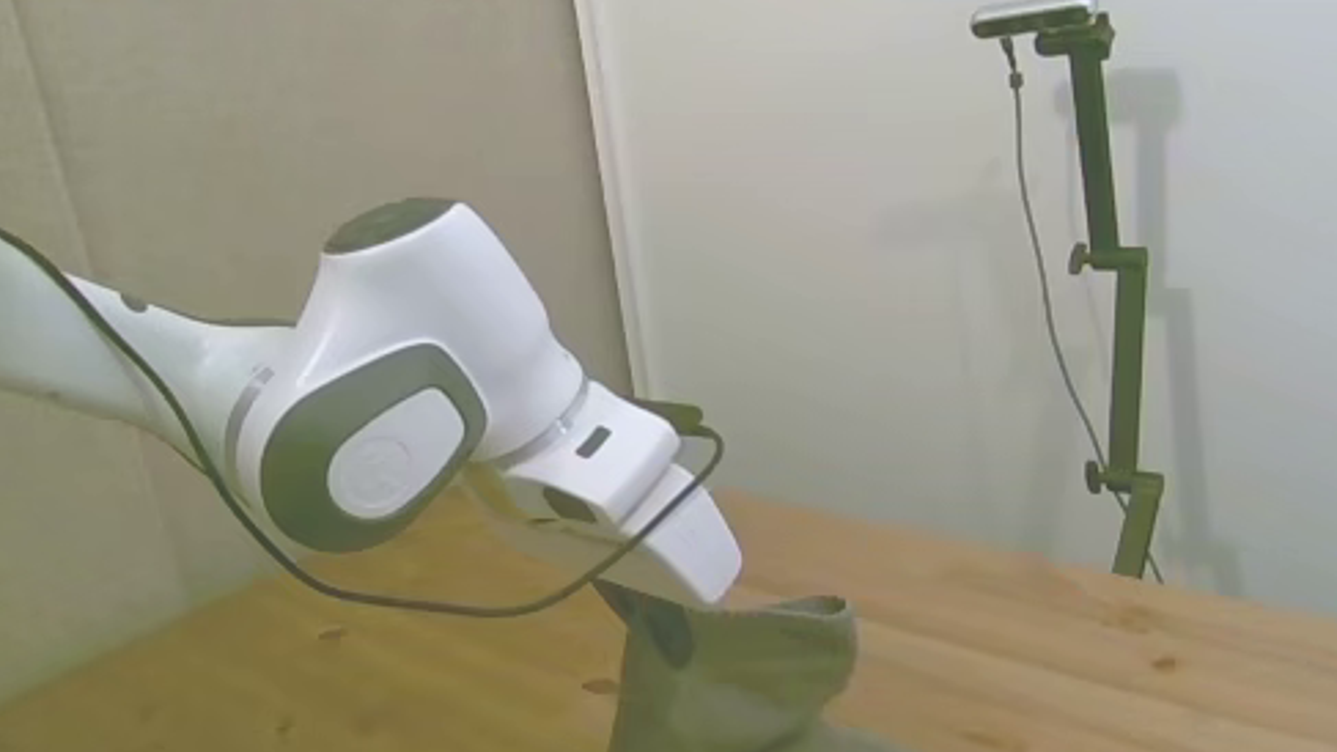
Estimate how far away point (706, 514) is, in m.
0.57
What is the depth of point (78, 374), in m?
0.52
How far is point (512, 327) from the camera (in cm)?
54.1
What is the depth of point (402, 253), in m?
0.51
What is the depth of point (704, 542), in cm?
57.2
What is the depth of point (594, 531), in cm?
61.0
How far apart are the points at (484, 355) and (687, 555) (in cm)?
15.0
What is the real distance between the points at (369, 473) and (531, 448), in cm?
9.6
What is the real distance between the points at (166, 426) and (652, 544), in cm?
25.8
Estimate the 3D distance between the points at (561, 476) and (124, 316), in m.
0.23
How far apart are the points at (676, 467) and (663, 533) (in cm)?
3.7
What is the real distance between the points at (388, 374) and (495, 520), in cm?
21.9
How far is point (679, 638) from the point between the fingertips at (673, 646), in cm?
1.5
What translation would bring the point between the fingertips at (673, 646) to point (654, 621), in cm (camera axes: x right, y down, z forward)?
-1.1, -2.6, -3.7
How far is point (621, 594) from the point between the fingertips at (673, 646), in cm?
6.7
